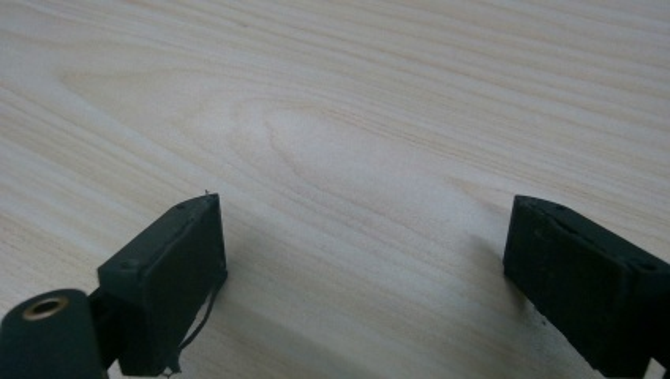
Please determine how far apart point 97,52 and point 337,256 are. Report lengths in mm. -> roughly 136mm
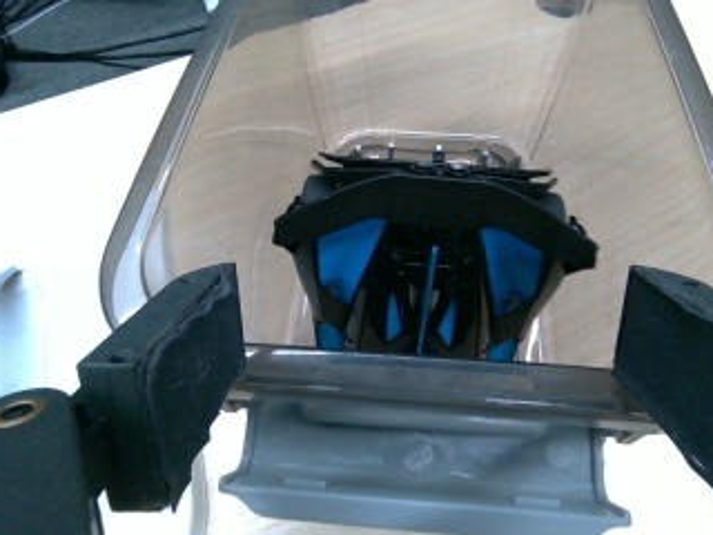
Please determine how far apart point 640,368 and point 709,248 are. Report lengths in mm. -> roughly 70mm
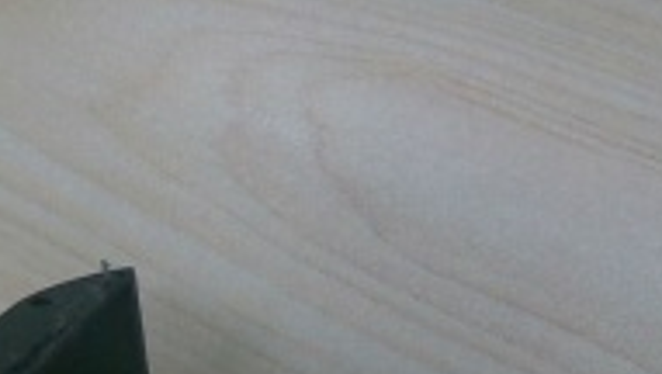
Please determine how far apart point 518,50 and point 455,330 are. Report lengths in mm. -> roughly 51mm
